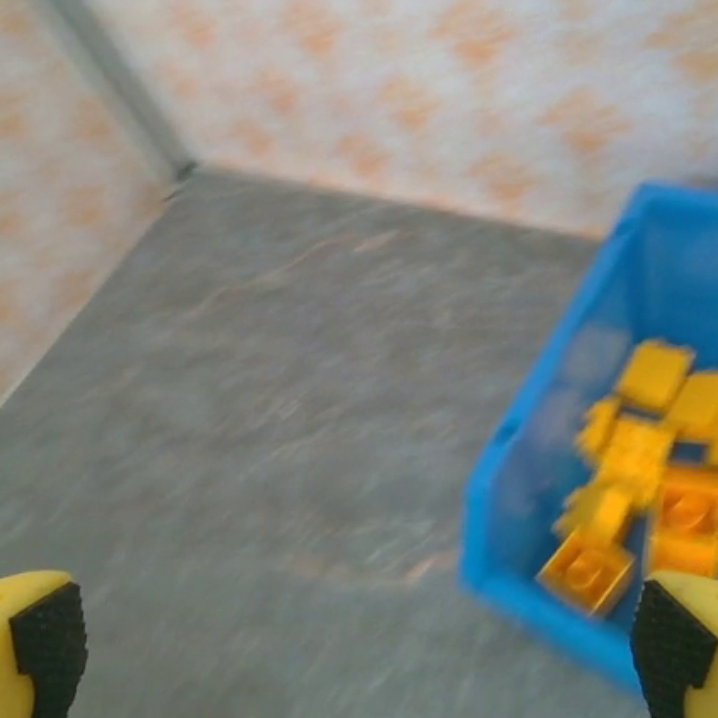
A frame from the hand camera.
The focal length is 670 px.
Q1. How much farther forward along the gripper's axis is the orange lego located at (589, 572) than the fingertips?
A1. 18.5 cm.

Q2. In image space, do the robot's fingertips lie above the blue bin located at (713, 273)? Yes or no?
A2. No.

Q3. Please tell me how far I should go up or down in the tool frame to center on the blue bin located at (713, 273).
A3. Down: 5.3 cm.

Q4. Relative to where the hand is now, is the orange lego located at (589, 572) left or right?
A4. Right.

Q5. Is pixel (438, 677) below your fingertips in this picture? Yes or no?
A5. Yes.

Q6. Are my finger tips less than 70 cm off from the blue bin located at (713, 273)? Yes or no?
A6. Yes.

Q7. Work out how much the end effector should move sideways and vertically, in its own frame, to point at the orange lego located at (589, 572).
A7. Right: 11.8 cm; down: 17.5 cm.

